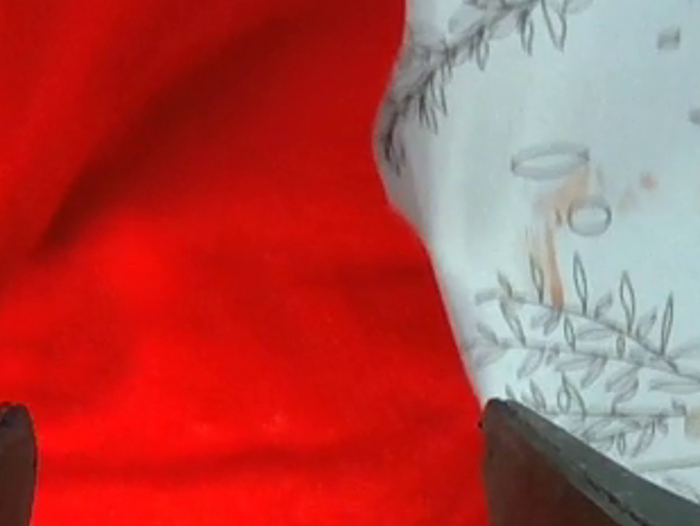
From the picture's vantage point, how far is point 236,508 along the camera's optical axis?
0.186 m

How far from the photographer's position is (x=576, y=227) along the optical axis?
15.9cm

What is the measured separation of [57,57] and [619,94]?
86 mm

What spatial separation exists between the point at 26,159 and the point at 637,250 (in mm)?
100

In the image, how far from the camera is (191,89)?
0.502 feet

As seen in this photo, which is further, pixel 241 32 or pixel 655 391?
pixel 655 391

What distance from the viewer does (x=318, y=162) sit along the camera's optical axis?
156mm

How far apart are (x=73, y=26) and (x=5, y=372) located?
0.069 metres

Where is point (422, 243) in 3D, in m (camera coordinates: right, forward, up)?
(0.011, 0.163, 0.003)

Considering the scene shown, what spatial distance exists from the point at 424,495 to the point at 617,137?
7.2cm

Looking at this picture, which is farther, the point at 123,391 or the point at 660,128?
the point at 123,391

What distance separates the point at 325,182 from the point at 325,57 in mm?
20

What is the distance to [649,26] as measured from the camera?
0.146 meters

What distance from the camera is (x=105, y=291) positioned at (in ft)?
0.557

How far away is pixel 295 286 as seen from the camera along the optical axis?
0.166 m

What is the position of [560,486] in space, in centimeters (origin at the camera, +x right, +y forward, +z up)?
(2.3, 11.1, -2.5)

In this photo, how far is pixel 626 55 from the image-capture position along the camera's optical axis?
0.487ft

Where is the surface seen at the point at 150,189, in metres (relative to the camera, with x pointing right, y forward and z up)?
(-0.033, 0.160, 0.012)

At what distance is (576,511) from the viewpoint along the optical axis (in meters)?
0.105

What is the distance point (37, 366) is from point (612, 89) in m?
0.111
